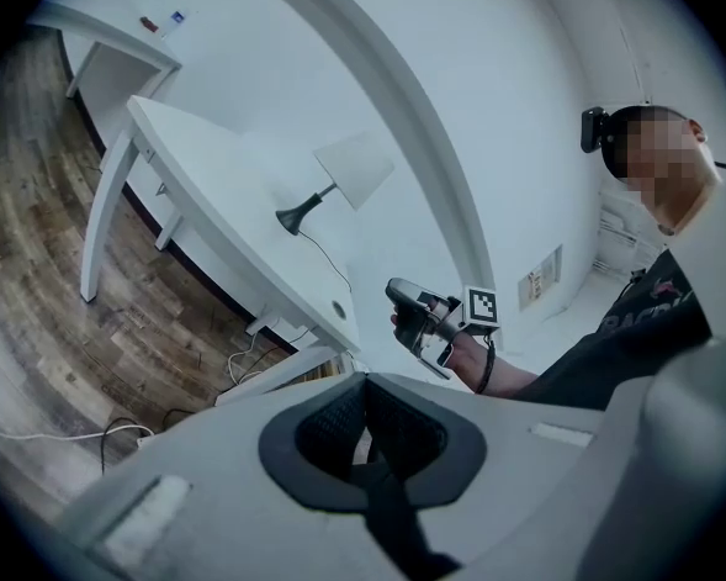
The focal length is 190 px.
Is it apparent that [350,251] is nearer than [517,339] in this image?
Yes

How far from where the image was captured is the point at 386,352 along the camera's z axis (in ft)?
4.64

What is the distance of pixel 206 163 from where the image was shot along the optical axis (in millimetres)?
277

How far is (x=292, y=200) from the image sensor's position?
746 mm

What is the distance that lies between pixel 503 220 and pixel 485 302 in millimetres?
897

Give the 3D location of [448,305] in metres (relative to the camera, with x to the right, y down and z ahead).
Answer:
(0.136, 0.024, 0.285)

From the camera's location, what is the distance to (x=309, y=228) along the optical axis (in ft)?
2.54

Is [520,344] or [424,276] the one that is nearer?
[424,276]

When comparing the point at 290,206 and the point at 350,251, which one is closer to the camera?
the point at 290,206

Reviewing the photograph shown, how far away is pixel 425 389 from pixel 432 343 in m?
0.22

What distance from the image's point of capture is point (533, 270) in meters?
1.08

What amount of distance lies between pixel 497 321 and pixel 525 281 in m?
1.31

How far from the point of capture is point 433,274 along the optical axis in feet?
3.64

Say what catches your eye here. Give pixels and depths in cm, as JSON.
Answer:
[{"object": "lamp", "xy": [349, 173], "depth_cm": 42.2}]

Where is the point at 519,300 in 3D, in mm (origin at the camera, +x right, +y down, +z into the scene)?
(1207, 86, 1201)

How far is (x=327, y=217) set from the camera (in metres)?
0.84

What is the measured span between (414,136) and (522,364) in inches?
79.47

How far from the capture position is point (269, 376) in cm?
56.3
